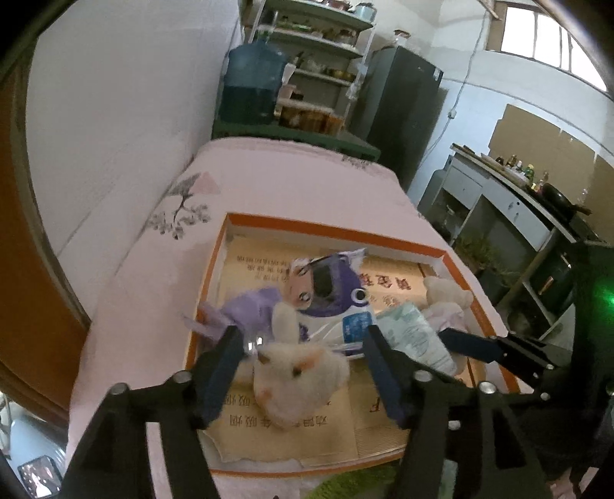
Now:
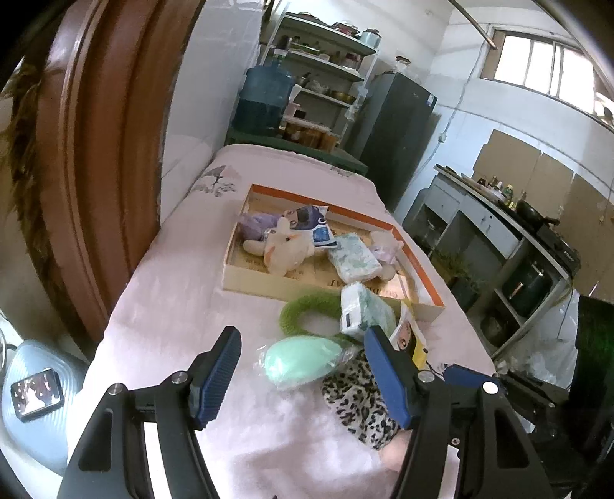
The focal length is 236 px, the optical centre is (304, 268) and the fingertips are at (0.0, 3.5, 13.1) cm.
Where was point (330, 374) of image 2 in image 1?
out of view
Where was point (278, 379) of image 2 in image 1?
out of view
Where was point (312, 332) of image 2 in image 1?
out of view
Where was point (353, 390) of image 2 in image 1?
out of view
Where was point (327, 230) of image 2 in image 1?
[370, 319]
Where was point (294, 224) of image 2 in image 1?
[308, 301]
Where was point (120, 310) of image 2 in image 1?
out of view
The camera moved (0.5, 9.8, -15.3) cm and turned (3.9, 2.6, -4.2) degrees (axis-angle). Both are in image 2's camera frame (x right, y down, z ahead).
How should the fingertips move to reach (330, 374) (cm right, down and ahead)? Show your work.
Same point in image 1: out of view, so can't triangulate
Depth ≈ 18.4 cm
Right of the camera ≈ 2.2 cm
Down from the camera ≈ 8.9 cm
Offset = (right, down, depth) − fingertips = (2.2, 8.9, 18.4) − (0.0, 3.5, 13.1) = (2.2, 5.4, 5.3) cm
If I closed now, would that point be between the fingertips? no
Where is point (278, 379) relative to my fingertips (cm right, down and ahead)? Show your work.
Same point in image 1: out of view, so can't triangulate
Depth ≈ 15.9 cm
Right of the camera ≈ -1.9 cm
Down from the camera ≈ 8.1 cm
Offset = (right, down, depth) − fingertips = (-1.9, 8.1, 15.9) − (0.0, 3.5, 13.1) = (-1.9, 4.6, 2.8) cm
If I closed now, would that point be between the fingertips? no
